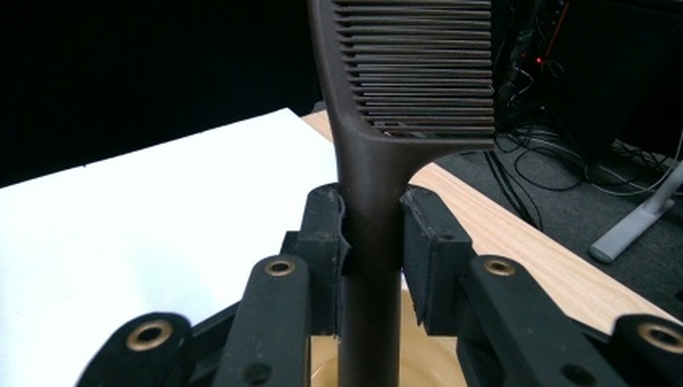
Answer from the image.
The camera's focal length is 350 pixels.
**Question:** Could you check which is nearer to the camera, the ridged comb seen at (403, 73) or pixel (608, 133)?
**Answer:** the ridged comb seen at (403, 73)

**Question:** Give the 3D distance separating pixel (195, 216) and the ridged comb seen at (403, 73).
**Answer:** 27.5 cm

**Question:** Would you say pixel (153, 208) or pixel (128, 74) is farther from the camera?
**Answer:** pixel (128, 74)

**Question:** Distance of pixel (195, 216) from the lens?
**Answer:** 31.8 cm

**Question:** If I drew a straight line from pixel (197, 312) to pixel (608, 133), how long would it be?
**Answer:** 151.9 cm

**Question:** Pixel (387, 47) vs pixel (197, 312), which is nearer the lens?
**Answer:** pixel (387, 47)

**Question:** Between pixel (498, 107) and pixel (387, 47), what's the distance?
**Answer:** 180.6 cm

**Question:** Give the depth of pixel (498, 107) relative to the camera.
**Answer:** 169.1 cm

